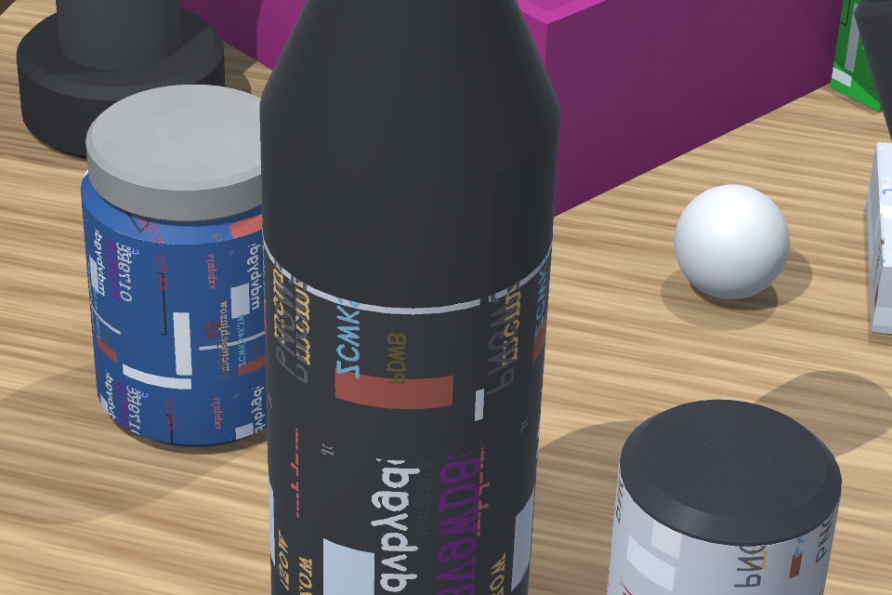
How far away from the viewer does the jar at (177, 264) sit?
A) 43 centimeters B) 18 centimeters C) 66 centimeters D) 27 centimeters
C)
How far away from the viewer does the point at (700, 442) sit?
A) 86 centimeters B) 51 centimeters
B)
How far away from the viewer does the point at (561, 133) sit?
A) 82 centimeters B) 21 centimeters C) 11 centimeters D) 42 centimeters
A)
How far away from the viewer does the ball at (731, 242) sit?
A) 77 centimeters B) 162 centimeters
A)
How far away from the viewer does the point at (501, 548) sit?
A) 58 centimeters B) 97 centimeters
A)
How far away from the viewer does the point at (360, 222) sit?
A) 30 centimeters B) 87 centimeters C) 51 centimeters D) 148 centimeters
C)
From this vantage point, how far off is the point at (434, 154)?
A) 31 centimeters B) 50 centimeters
B)
